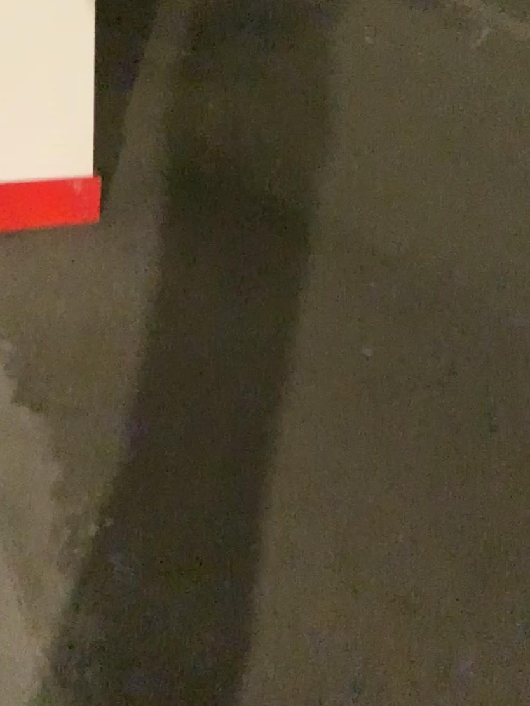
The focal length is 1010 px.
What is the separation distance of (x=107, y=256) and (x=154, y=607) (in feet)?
4.07

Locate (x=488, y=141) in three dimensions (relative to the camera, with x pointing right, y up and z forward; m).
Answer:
(0.90, 0.85, 4.06)

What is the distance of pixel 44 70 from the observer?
273 cm

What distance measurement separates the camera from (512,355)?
8.60 ft

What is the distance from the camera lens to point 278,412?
229cm

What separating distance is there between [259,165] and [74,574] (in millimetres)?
1998

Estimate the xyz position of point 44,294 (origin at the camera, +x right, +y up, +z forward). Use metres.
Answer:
(-0.56, 0.15, 2.53)

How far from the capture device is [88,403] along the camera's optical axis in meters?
2.19

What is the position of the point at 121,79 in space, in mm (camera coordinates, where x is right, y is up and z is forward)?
(-603, 1150, 4174)

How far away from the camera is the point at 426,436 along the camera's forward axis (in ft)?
7.53

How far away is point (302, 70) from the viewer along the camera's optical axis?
4.53m

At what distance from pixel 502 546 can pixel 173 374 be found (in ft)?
2.69

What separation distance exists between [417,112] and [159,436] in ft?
8.28

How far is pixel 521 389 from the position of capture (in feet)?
8.19

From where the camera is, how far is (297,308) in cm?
265

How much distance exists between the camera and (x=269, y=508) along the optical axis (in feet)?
6.66
